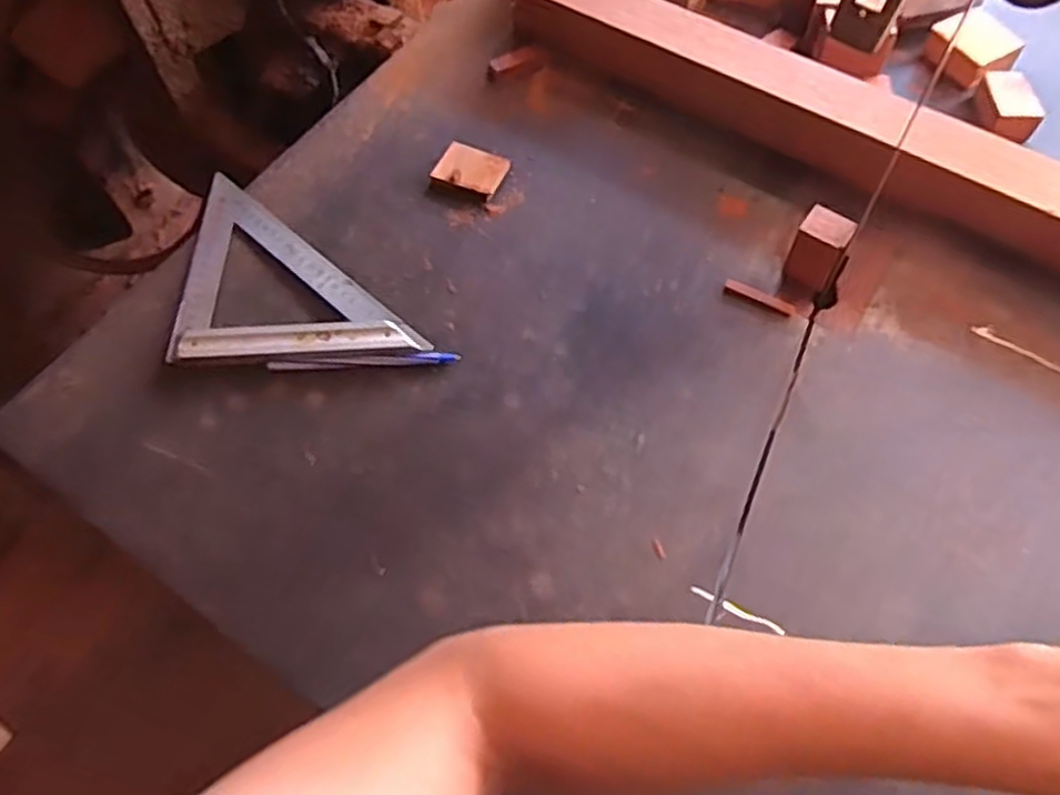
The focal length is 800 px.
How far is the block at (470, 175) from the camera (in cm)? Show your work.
Opposite edges: (437, 161), (502, 183)
Real size ≈ 5.9 cm
Size in pixels = √((502 - 437)² + (183 - 161)²) = 69 px
Distance = focal length × real size / size in pixels = 800 × 5.9 / 69 = 68.4 cm
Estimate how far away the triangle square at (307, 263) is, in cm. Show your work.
Opposite edges: (167, 348), (433, 348)
Real size ≈ 20.7 cm
Size in pixels = 433 - 167 = 266 px
Distance = focal length × real size / size in pixels = 800 × 20.7 / 266 = 62.3 cm
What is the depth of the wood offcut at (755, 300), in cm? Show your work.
Opposite edges: (724, 283), (795, 313)
Real size ≈ 5.9 cm
Size in pixels = √((795 - 724)² + (313 - 283)²) = 77 px
Distance = focal length × real size / size in pixels = 800 × 5.9 / 77 = 61.3 cm
